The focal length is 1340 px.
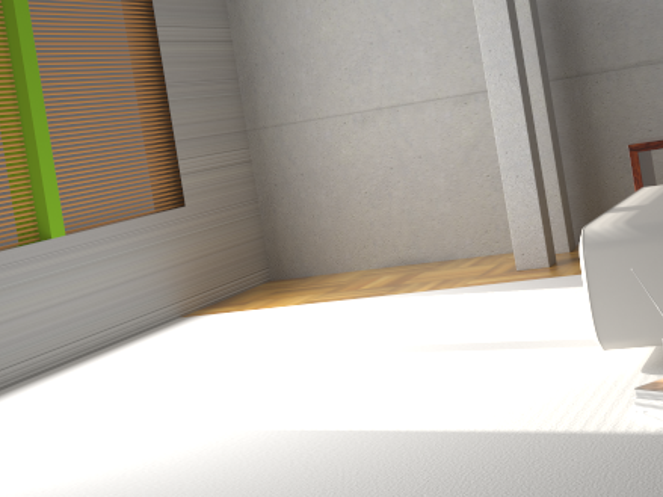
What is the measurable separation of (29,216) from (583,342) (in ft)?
10.6

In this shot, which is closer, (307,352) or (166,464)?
(166,464)

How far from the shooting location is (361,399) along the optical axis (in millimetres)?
5027

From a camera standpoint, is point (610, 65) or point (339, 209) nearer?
point (610, 65)

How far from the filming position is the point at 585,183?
28.5 feet

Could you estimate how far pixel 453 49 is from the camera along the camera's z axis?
349 inches

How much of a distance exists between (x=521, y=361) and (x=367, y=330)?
151cm

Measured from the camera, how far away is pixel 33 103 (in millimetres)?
7125

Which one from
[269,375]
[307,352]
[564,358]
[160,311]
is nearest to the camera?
[564,358]

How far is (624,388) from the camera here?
4510 mm

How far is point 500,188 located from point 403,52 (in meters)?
1.13

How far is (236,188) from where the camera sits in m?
9.26

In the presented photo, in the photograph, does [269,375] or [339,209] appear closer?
[269,375]

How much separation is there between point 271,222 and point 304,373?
389cm

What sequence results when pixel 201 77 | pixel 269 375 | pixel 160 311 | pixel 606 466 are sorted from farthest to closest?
pixel 201 77
pixel 160 311
pixel 269 375
pixel 606 466

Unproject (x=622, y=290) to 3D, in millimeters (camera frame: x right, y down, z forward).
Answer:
(1014, 144, 4682)

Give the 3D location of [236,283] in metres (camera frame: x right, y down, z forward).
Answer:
(-0.65, 0.23, 9.11)

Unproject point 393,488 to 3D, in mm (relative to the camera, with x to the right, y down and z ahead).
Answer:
(171, 660, 3773)

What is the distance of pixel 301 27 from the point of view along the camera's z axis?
9253mm

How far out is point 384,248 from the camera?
9259 mm

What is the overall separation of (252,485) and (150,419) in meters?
1.34

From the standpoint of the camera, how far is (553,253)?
8016mm

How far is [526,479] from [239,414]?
1703 mm
